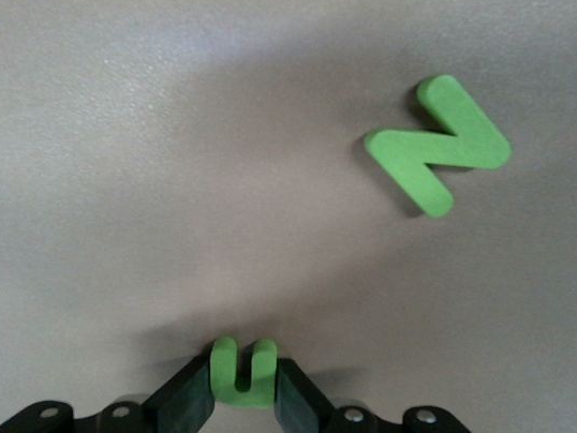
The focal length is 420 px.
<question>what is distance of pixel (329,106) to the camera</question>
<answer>Around 12.4 centimeters.</answer>
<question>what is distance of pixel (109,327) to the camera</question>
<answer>Around 14.3 centimeters.</answer>
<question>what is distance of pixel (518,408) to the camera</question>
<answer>Around 15.1 centimeters.</answer>
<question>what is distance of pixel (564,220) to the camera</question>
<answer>Around 13.2 centimeters.</answer>
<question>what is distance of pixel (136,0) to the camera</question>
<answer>Around 11.6 centimeters.</answer>
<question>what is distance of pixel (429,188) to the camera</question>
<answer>Around 12.2 centimeters.</answer>
